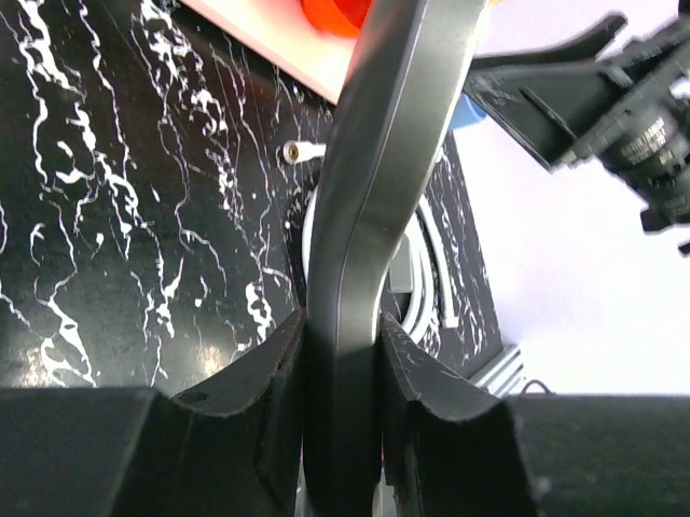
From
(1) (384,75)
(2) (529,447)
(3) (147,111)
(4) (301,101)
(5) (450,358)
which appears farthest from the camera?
(5) (450,358)

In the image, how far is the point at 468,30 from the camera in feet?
0.29

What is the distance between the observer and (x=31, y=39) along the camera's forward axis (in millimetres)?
295

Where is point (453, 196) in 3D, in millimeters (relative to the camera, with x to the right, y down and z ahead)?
(200, -124, 789)

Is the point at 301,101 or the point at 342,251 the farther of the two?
the point at 301,101

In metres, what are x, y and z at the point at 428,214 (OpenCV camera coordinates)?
(0.131, -0.076, 0.672)

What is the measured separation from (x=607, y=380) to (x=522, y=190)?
0.40 meters

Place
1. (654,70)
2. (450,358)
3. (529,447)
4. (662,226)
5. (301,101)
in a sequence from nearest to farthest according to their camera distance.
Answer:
(529,447) → (654,70) → (662,226) → (301,101) → (450,358)

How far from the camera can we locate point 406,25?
0.09 m

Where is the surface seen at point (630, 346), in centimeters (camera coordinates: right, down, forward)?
(51.8, 15.3, 75.9)

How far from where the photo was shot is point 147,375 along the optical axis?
0.31 m

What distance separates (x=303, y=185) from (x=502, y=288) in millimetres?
569

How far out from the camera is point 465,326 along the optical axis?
0.72 metres

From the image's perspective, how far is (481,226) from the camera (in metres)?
0.87

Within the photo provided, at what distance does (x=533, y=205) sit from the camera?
0.82 meters

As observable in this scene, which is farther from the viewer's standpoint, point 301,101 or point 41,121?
point 301,101

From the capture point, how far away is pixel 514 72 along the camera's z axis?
254 millimetres

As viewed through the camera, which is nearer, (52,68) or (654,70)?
(654,70)

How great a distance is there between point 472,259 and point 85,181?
2.164 feet

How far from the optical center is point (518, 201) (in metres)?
0.84

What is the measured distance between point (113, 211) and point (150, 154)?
0.06 meters

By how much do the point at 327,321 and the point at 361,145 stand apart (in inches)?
1.83

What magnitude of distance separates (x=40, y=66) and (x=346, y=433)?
34.2cm
